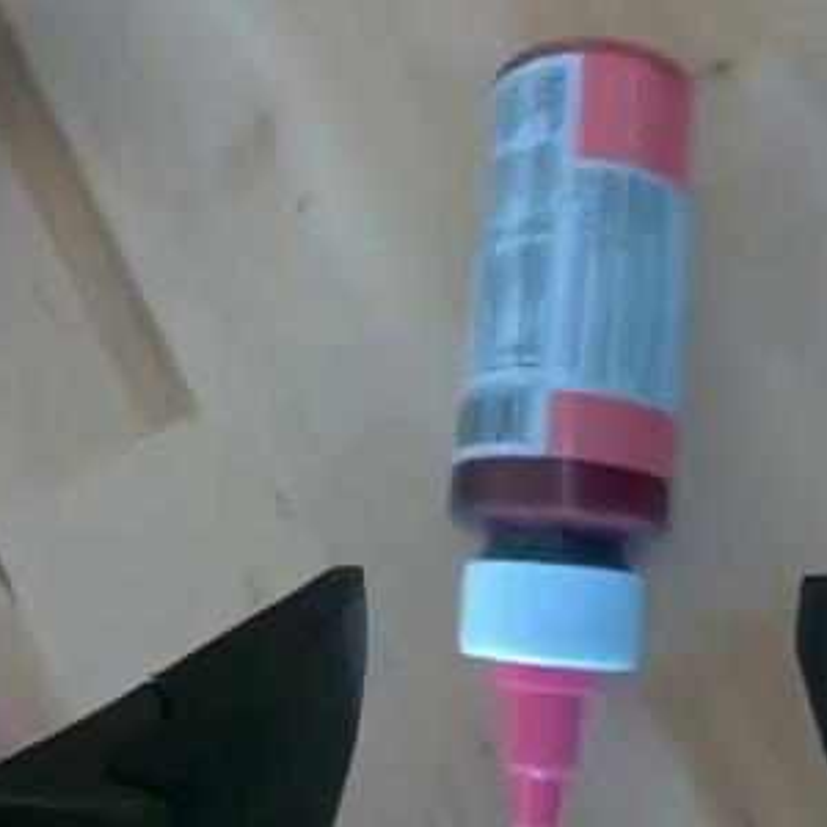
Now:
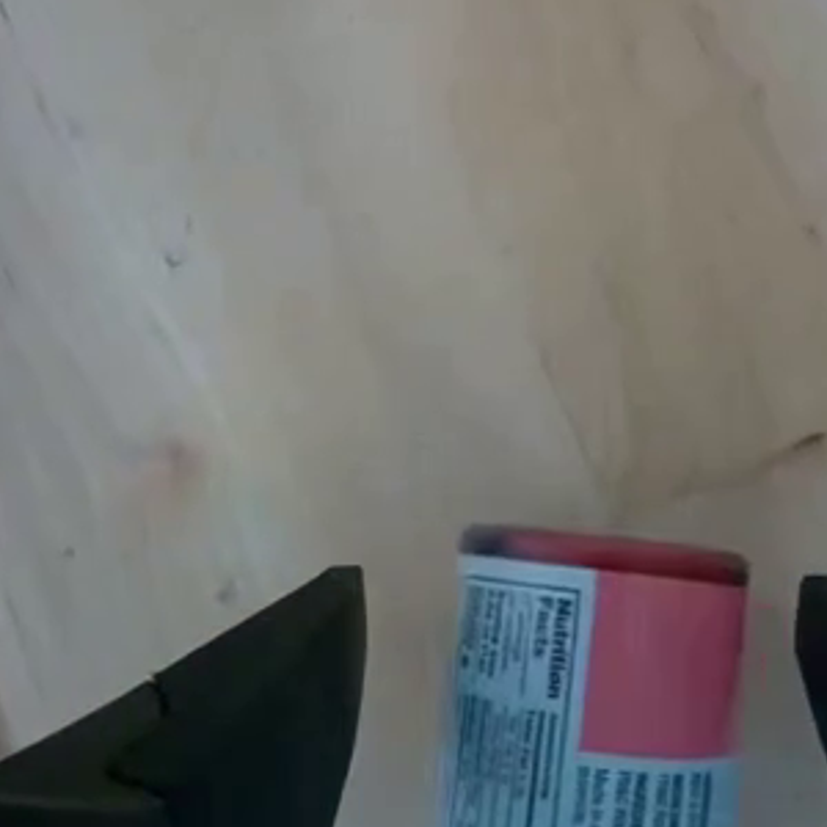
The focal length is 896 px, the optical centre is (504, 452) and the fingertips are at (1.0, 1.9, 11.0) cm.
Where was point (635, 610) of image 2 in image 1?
[605, 74]
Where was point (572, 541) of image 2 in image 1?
[558, 45]
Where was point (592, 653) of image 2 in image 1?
[575, 101]
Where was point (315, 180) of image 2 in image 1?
out of view
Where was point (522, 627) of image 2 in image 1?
[528, 99]
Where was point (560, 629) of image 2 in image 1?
[553, 92]
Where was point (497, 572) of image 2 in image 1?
[511, 77]
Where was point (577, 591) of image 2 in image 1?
[564, 67]
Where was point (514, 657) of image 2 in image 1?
[524, 118]
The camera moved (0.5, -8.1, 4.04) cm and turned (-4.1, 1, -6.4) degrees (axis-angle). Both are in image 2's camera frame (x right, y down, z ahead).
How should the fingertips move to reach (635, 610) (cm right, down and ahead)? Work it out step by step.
Match in image 1: (605, 74)
Lens distortion: small
Corrected for the turn = (605, 74) rotated by (4.1, -1, 6.4) degrees = (639, 10)
Disparity in y = 10 - 610 = -600 px
Pixels from centre = 10 - 452 = -442 px
Depth = (focal length * move down - pixels from centre * move ahead) / disparity = (896 * (-8.1) - (-442) * 4.04) / (-600) = (-7257.6 - (-1785.68)) / (-600) = -5471.92 / (-600) = 9.1 cm
Right of the camera = (x - centre x) * depth / focal length = (635 - 504) * 9.1 / 896 = 1.3 cm
Down from the camera = (y - centre y) * depth / focal length = (610 - 452) * 9.1 / 896 = 1.6 cm
Offset = (right, down, depth) - fingertips = (1.3, 1.6, 9.1) - (1.0, 1.9, 11.0) = (0.3, -0.3, -1.9) cm
Between the fingers? yes
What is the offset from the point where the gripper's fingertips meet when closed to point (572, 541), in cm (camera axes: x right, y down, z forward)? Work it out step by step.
Match in image 1: (558, 45)
Lens distortion: small
Corrected for the turn = (558, 45) rotated by (4.1, -1, 6.4) degrees = (594, -26)
Disparity in y = -26 - 541 = -567 px
Pixels from centre = -26 - 452 = -478 px
Depth = (focal length * move down - pixels from centre * move ahead) / disparity = (896 * (-8.1) - (-478) * 4.04) / (-567) = (-7257.6 - (-1931.12)) / (-567) = -5326.48 / (-567) = 9.4 cm
Right of the camera = (x - centre x) * depth / focal length = (572 - 504) * 9.4 / 896 = 0.7 cm
Down from the camera = (y - centre y) * depth / focal length = (541 - 452) * 9.4 / 896 = 0.9 cm
Offset = (right, down, depth) - fingertips = (0.7, 0.9, 9.4) - (1.0, 1.9, 11.0) = (-0.3, -1.0, -1.6) cm
Between the fingers? maybe
